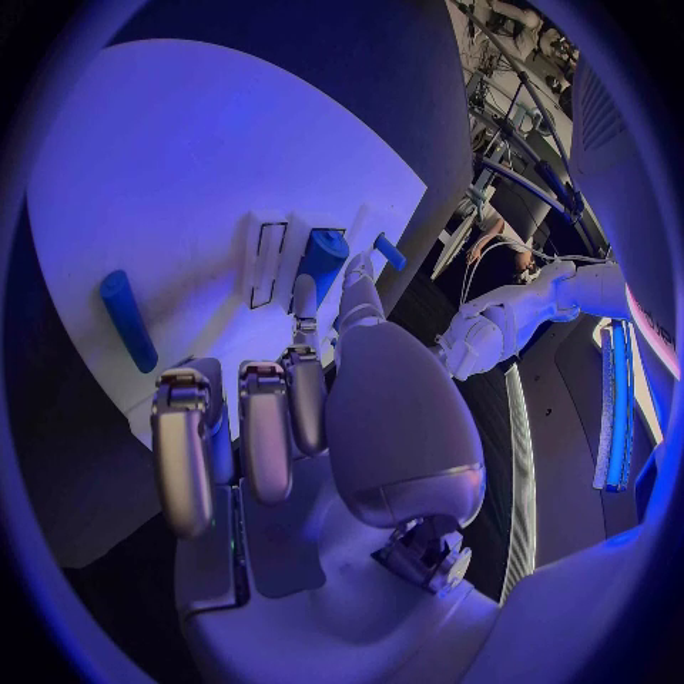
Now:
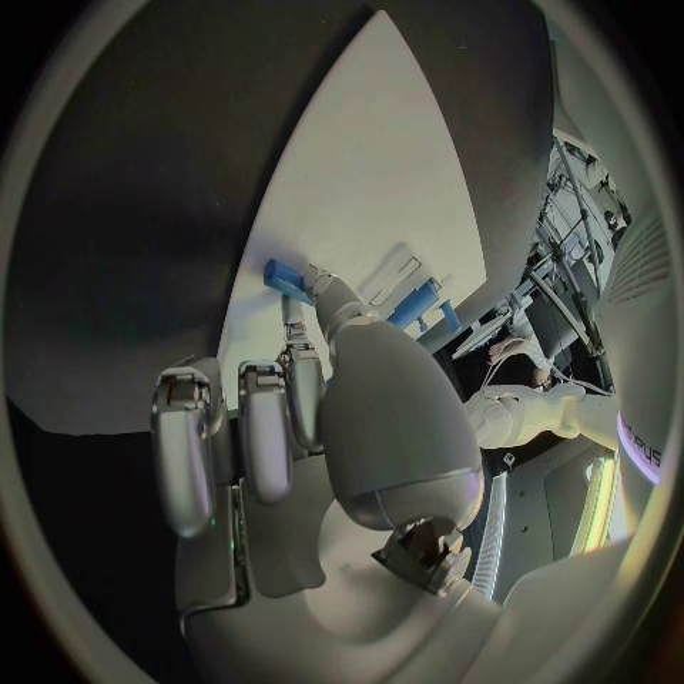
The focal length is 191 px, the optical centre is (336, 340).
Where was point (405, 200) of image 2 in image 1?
[203, 173]
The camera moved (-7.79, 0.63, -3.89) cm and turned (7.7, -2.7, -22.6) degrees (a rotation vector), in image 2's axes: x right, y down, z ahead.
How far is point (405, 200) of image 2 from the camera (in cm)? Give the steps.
Same point in image 1: (203, 173)
Lens distortion: too large to triangulate
Depth: about 11.2 cm
